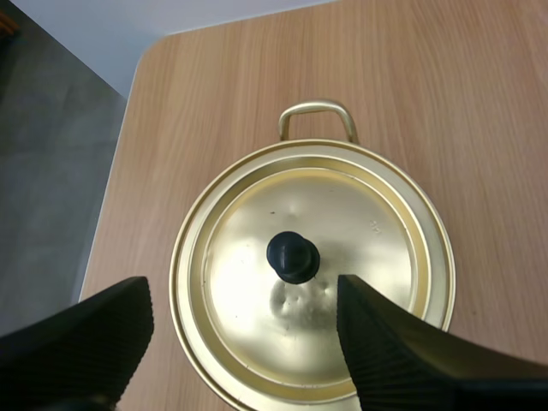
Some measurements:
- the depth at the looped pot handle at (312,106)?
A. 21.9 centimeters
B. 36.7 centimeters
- A.
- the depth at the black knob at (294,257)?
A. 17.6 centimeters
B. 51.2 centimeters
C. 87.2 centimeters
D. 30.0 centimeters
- A.
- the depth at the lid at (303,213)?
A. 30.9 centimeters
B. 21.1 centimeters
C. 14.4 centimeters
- B.
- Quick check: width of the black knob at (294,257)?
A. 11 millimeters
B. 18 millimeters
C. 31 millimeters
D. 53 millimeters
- C.
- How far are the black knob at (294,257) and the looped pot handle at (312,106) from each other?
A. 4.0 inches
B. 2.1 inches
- A.
